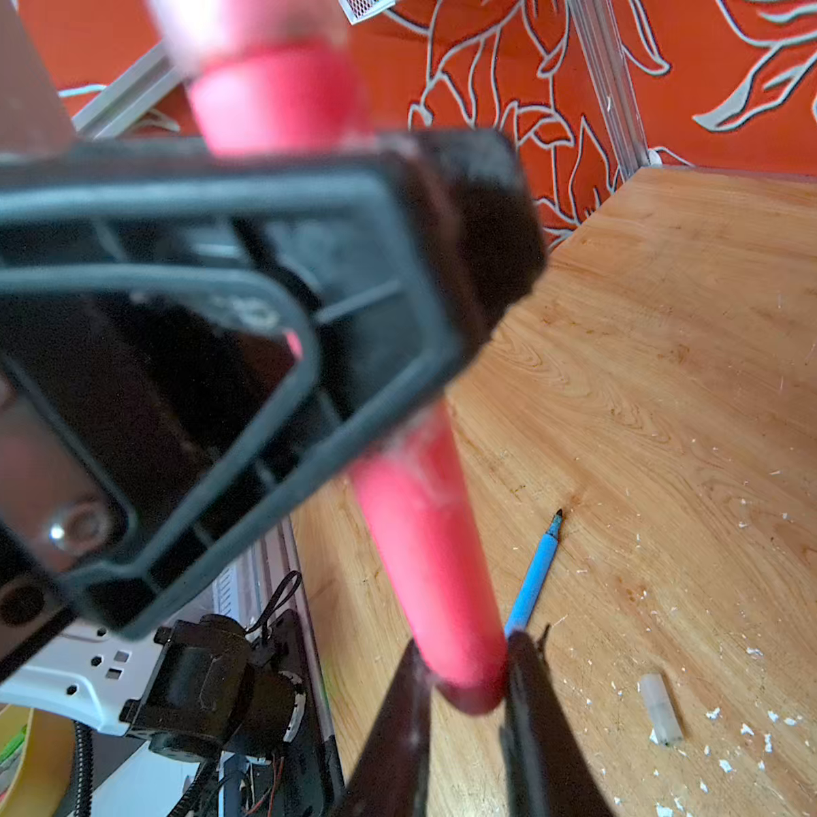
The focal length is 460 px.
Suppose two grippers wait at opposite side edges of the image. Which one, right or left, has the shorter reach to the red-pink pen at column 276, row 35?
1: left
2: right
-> 1: left
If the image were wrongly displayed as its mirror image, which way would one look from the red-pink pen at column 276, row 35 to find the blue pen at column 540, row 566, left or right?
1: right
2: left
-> 2: left
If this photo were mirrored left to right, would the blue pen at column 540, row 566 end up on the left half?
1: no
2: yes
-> 2: yes
